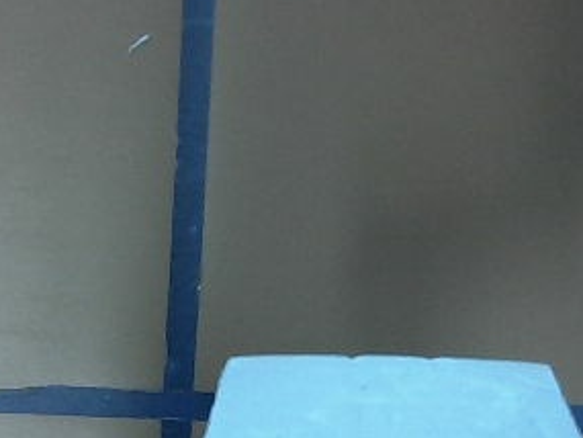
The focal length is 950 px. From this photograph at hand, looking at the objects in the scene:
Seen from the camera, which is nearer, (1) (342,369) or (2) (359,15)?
(1) (342,369)

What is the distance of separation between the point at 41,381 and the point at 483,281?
150mm

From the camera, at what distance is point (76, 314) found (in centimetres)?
30.9

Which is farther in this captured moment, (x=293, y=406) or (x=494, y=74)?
(x=494, y=74)

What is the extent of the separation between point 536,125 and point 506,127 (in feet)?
0.034

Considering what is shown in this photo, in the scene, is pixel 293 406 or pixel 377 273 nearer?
pixel 293 406

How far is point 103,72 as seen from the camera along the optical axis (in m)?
0.304

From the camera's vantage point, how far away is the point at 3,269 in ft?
1.009

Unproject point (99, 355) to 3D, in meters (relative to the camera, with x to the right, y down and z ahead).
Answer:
(-0.063, 0.045, 0.311)

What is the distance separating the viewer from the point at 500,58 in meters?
0.309

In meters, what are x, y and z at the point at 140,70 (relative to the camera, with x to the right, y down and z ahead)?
(-0.048, -0.047, 0.305)

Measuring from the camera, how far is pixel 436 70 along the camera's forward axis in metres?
0.309

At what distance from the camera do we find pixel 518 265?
0.315m

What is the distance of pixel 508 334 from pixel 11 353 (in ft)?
0.540

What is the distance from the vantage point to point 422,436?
0.452 ft

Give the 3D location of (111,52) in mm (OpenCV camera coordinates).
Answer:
(-57, -53, 304)

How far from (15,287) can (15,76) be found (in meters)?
0.067

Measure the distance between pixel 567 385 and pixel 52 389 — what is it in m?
0.173

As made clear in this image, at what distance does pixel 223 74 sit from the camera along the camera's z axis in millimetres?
306

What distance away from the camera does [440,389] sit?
0.503 ft

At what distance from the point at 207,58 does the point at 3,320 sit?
107 millimetres
